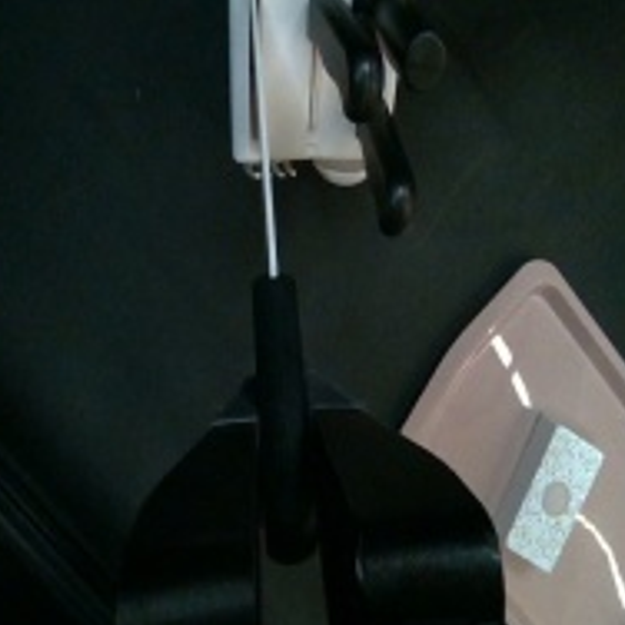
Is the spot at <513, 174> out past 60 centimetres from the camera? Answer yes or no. no
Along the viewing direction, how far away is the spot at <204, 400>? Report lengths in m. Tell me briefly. The depth of the spot at <204, 400> is 0.331 metres.
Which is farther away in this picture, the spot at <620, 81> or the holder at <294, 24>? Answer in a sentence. Of the spot at <620, 81> and the holder at <294, 24>, the one sitting further away is the spot at <620, 81>.
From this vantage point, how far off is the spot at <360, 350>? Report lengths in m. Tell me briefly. The spot at <360, 350> sits 0.339 metres from the camera.
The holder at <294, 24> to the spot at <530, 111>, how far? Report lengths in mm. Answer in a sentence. From the holder at <294, 24> to the spot at <530, 111> it is 193 millimetres.
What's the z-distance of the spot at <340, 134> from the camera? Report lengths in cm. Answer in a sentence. Looking through the camera, the spot at <340, 134> is about 23.1 centimetres away.
